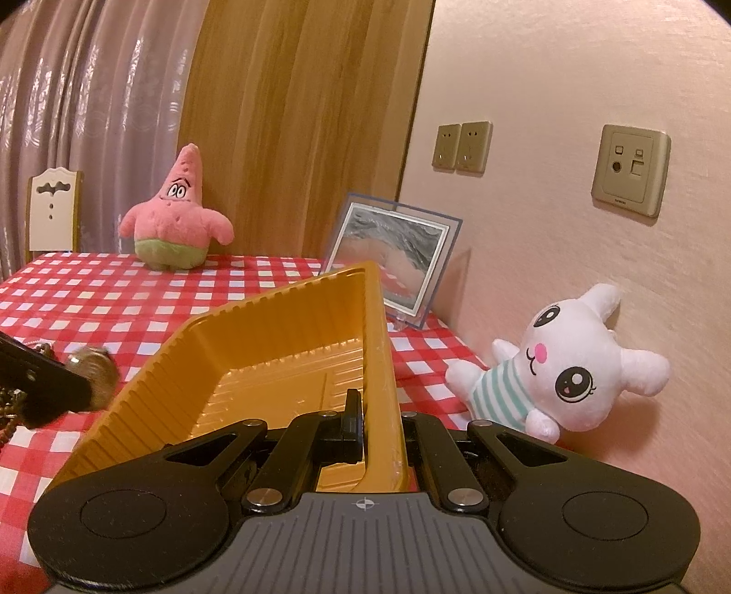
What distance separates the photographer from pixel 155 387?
0.215 m

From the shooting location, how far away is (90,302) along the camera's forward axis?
0.412 metres

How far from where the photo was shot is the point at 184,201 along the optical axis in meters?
0.560

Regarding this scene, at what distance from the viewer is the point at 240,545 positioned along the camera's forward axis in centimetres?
4.0

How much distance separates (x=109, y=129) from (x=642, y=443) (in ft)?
6.257

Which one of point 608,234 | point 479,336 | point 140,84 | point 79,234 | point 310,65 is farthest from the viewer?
point 79,234

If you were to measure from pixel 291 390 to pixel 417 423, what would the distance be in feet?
0.587

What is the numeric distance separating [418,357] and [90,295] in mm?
528

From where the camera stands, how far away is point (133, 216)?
545 millimetres

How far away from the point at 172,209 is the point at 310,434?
23.53 inches

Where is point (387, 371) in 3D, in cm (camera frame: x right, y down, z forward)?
(0.8, 2.9, 13.1)

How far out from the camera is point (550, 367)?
229 mm

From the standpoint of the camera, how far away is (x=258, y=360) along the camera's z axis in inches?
12.98

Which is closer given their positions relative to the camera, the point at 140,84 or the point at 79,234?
the point at 140,84

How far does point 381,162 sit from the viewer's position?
73.1cm

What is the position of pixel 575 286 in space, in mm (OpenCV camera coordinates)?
(224, -14, 317)

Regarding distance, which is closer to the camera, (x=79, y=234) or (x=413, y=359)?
(x=413, y=359)

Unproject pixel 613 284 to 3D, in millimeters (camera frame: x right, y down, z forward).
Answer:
(240, -16, 268)

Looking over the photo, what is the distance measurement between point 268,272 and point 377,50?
54.7 cm

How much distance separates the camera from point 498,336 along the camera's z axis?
440 mm

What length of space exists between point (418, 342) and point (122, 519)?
45.1 centimetres

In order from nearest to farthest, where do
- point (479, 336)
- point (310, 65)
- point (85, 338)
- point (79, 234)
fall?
point (85, 338)
point (479, 336)
point (310, 65)
point (79, 234)

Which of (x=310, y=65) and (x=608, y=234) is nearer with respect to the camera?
(x=608, y=234)
